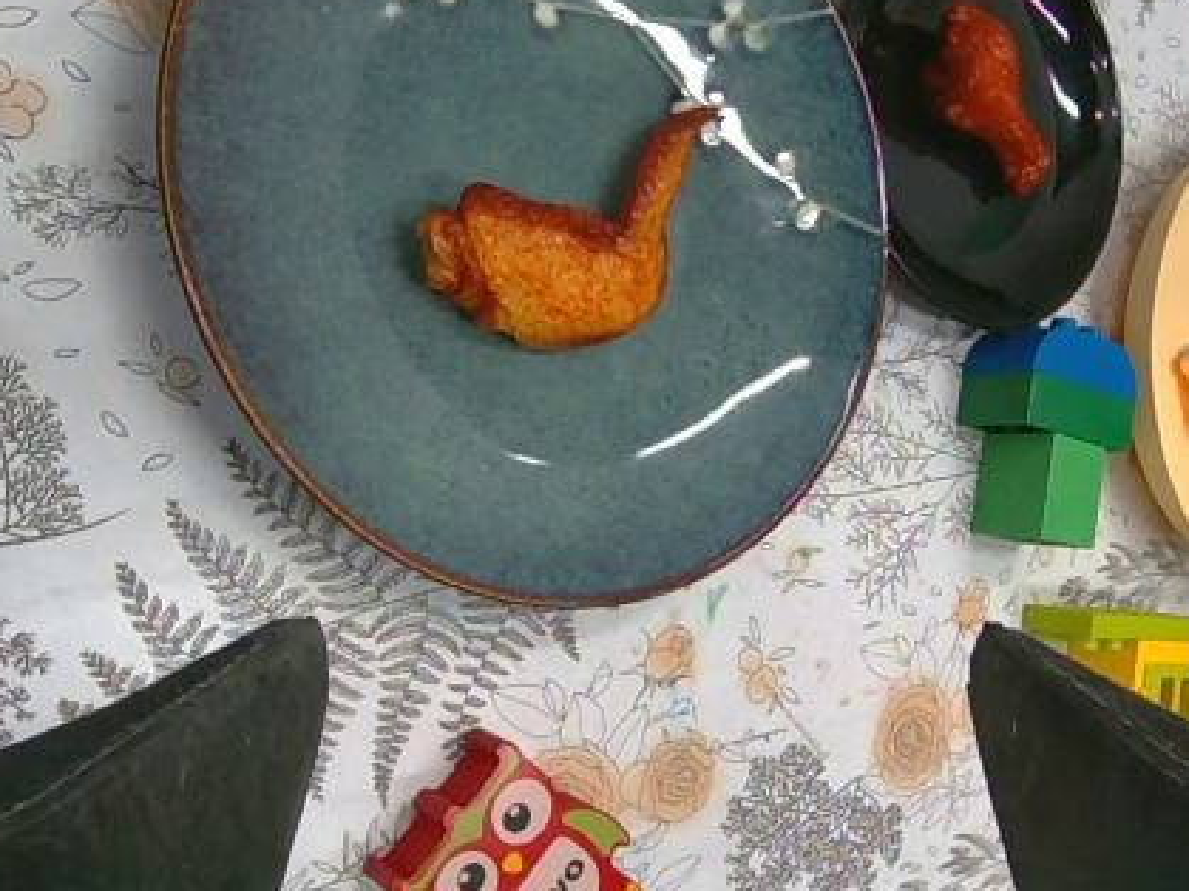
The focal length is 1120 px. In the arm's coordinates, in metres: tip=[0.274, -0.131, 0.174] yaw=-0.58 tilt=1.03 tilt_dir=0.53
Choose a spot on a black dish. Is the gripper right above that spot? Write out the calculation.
Black dish: pixel (994, 256)
Where the gripper would land: (282, 584)
Error right in the picture ~ 0.249 m
Error up in the picture ~ 0.111 m
Picture right, in the arm's axes = (cos(yaw), sin(yaw)) = (cos(-0.58), sin(-0.58)) = (0.836, -0.548)
Picture up, in the arm's axes = (-sin(yaw), cos(yaw)) = (0.548, 0.836)
Move = error right * picture right + error up * picture up = 0.249 * (0.836, -0.548) + 0.111 * (0.548, 0.836) = (0.269, -0.044) m
Goal = tip + move = (0.274, -0.131) + (0.269, -0.044) = (0.543, -0.175) m
Length of the move = sqrt(0.269**2 + (-0.044)**2) = 0.273 m
Lined up (within 0.02 m)? 0.273 >= 0.02, so no
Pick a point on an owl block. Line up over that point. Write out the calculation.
Owl block: pixel (500, 861)
Where the gripper would land: (282, 584)
Error right in the picture ~ 0.052 m
Error up in the picture ~ -0.074 m
Picture right, in the arm's axes = (cos(yaw), sin(yaw)) = (cos(-0.58), sin(-0.58)) = (0.836, -0.548)
Picture up, in the arm's axes = (-sin(yaw), cos(yaw)) = (0.548, 0.836)
Move = error right * picture right + error up * picture up = 0.052 * (0.836, -0.548) + (-0.074) * (0.548, 0.836) = (0.003, -0.090) m
Goal = tip + move = (0.274, -0.131) + (0.003, -0.090) = (0.277, -0.221) m
Length of the move = sqrt(0.003**2 + (-0.090)**2) = 0.090 m
Already lined up (within 0.02 m)? 0.090 >= 0.02, so no
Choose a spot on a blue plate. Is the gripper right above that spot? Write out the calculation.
Blue plate: pixel (427, 9)
Where the gripper would land: (282, 584)
Error right in the picture ~ 0.029 m
Error up in the picture ~ 0.143 m
Picture right, in the arm's axes = (cos(yaw), sin(yaw)) = (cos(-0.58), sin(-0.58)) = (0.836, -0.548)
Picture up, in the arm's axes = (-sin(yaw), cos(yaw)) = (0.548, 0.836)
Move = error right * picture right + error up * picture up = 0.029 * (0.836, -0.548) + 0.143 * (0.548, 0.836) = (0.103, 0.104) m
Goal = tip + move = (0.274, -0.131) + (0.103, 0.104) = (0.377, -0.027) m
Length of the move = sqrt(0.103**2 + 0.104**2) = 0.146 m
Lined up (within 0.02 m)? 0.146 >= 0.02, so no
